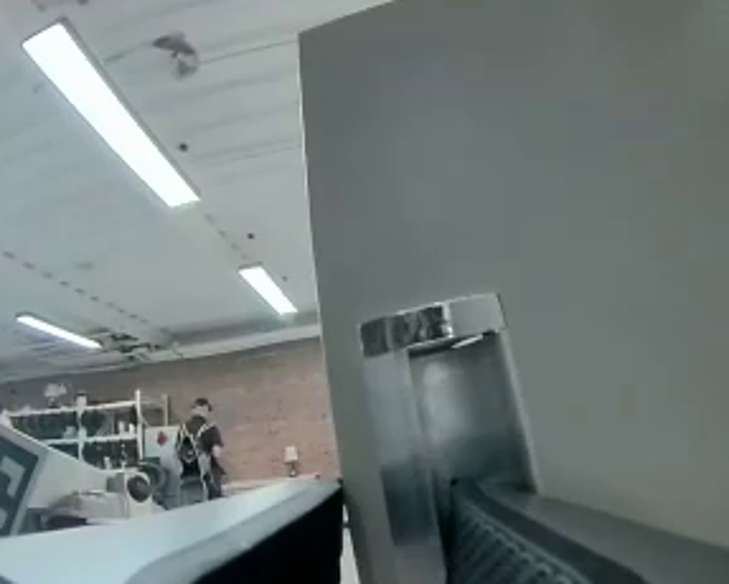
The z-distance from the camera to the latch @ [422, 402] is 0.11 m.
Relative to the camera, the spot at [54, 384] sits at a depth of 4.68 m.
Between the spot at [166, 402] and the spot at [214, 79], the one that comes first in depth is the spot at [214, 79].
